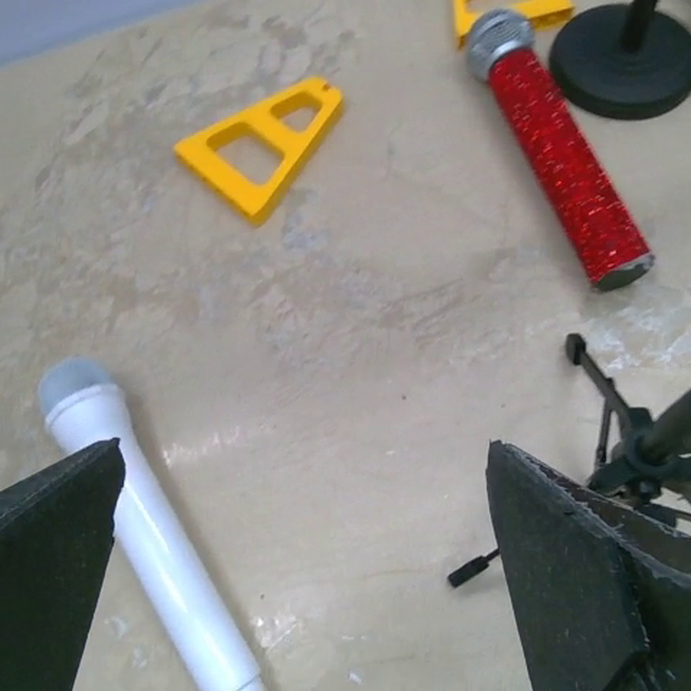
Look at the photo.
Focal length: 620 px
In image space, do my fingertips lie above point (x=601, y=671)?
yes
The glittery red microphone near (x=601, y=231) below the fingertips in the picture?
no
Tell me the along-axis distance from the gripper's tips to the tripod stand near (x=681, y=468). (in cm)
~2.9 centimetres
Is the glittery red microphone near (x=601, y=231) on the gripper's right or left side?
right
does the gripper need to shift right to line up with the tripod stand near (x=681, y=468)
yes
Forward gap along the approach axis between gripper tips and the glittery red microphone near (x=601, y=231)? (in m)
~0.229 metres
